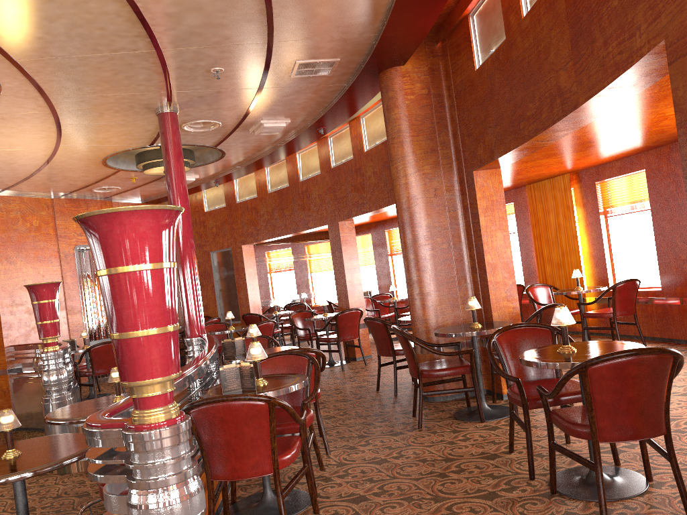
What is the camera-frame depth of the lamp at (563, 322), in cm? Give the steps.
Opposite edges: (563, 304), (564, 355)
Real size across the line of sight ≈ 27.6 cm
Size in the image = √((564 − 563)² + (355 − 304)²) = 51 px
Focal length ≈ 590 px
Depth = focal length × real size / size in the image = 590 × 27.6 / 51 = 319.3 cm
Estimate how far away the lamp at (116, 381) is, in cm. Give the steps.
Opposite edges: (111, 368), (120, 401)
Real size across the line of sight ≈ 26.0 cm
Size in the image = √((120 − 111)² + (401 − 368)²) = 34 px
Depth = focal length × real size / size in the image = 590 × 26.0 / 34 = 451.2 cm
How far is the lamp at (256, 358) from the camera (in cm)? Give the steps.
Opposite edges: (251, 342), (266, 385)
Real size across the line of sight ≈ 27.1 cm
Size in the image = √((266 − 251)² + (385 − 342)²) = 46 px
Depth = focal length × real size / size in the image = 590 × 27.1 / 46 = 347.6 cm
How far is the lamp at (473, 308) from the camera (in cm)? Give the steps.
Opposite edges: (470, 296), (478, 328)
Real size across the line of sight ≈ 27.7 cm
Size in the image = √((478 − 470)² + (328 − 296)²) = 33 px
Depth = focal length × real size / size in the image = 590 × 27.7 / 33 = 495.2 cm
